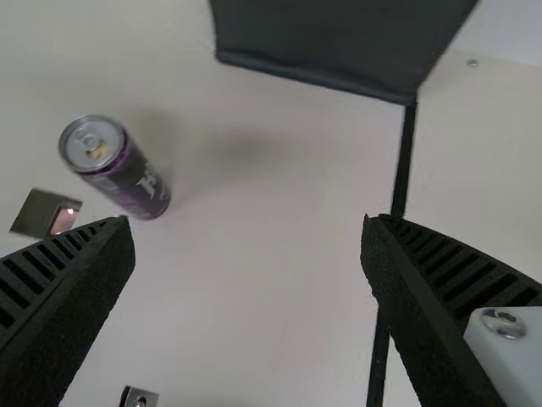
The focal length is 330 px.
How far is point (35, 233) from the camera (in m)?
0.405
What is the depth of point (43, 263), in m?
0.085
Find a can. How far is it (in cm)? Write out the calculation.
Location: (118, 170)
Endpoints: (99, 190), (135, 143)
Size in pixels = sqrt((135 - 99)^2 + (190 - 143)^2) = 59 px
Real size ≈ 5.5 cm
Distance = focal length * real size / size in pixels = 330 * 5.5 / 59 = 30.8 cm
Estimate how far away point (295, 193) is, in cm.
43.3
